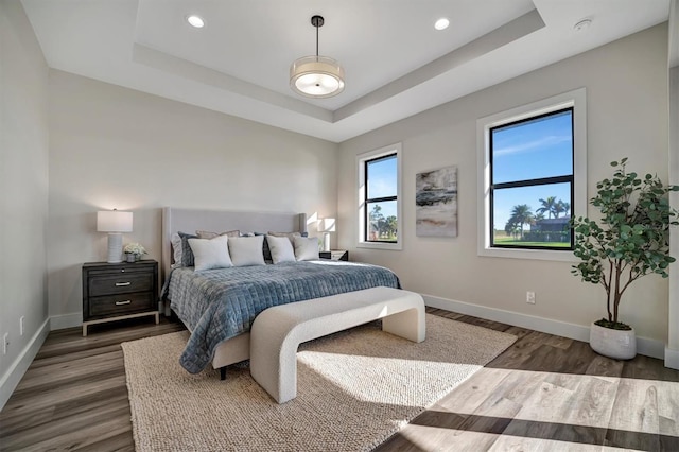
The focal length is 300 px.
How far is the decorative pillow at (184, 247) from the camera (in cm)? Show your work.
Opposite edges: (183, 232), (183, 267)
Physical span ≈ 40.6 cm
Apparent span = 267 − 232 = 35 px
Distance from the camera = focal length × physical span ÷ apparent span = 300 × 40.6 ÷ 35 = 348.0 cm
